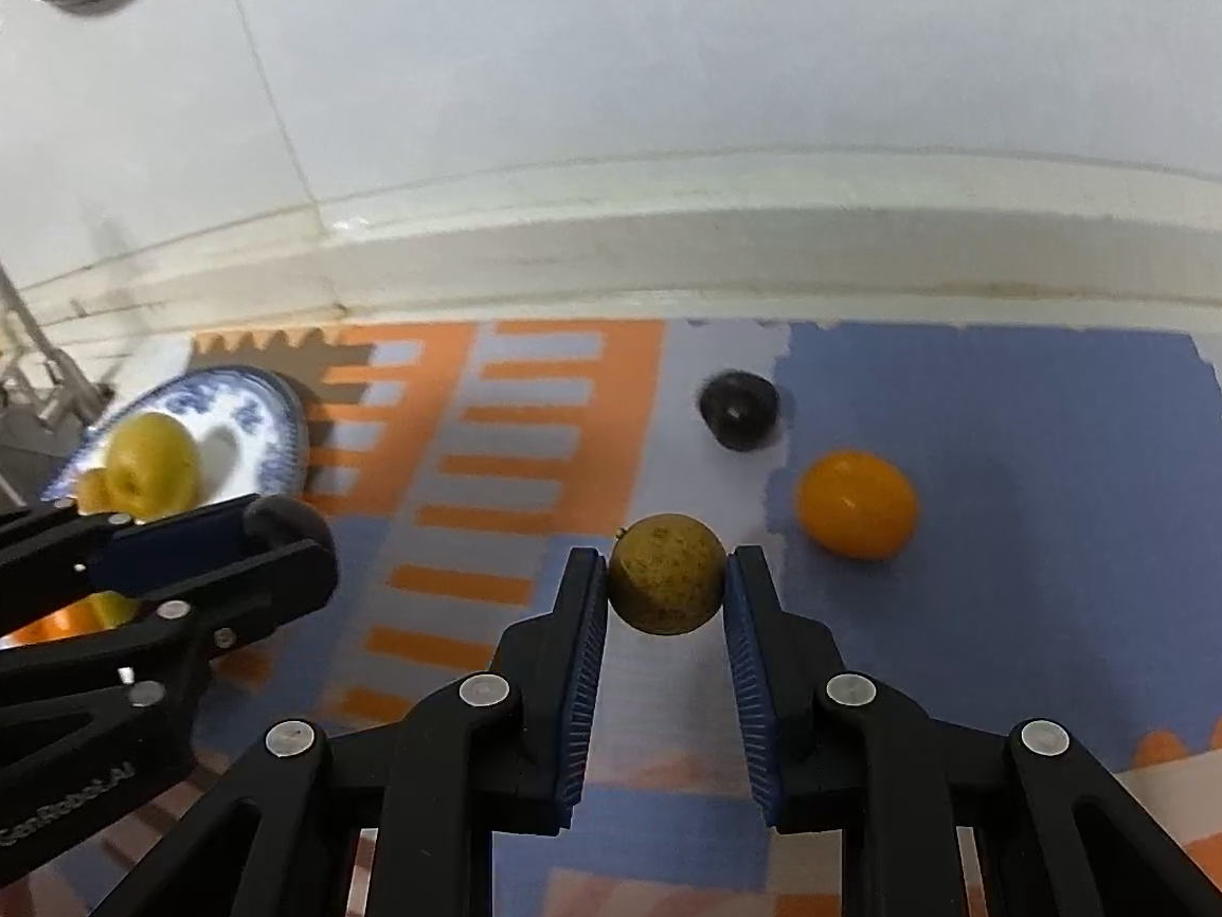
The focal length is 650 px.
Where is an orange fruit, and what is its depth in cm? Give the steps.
Location: (857, 505)
Endpoints: (837, 554), (876, 456)
Size in pixels = sqrt((876 - 837)^2 + (554 - 456)^2) = 105 px
Actual size ≈ 2.9 cm
Distance = focal length * actual size / size in pixels = 650 * 2.9 / 105 = 18.0 cm
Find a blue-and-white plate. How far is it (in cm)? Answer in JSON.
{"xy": [245, 419], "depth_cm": 26.1}
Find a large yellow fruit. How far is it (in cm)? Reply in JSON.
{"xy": [151, 467], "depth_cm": 20.9}
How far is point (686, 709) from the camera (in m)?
0.16
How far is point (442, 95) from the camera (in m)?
0.26
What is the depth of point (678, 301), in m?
0.28
